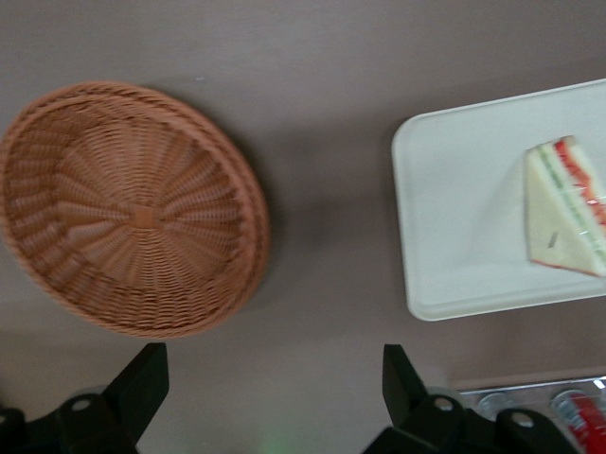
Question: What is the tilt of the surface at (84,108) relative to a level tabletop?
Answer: Around 58°.

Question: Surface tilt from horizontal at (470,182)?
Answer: Around 0°.

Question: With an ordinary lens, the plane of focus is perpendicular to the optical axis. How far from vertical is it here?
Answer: Around 67°.

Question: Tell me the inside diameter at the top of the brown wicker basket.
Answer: Around 0.27 meters.

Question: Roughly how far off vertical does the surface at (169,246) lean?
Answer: Around 89°.

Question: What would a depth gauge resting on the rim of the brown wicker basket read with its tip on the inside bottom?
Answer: Around 0.05 meters.

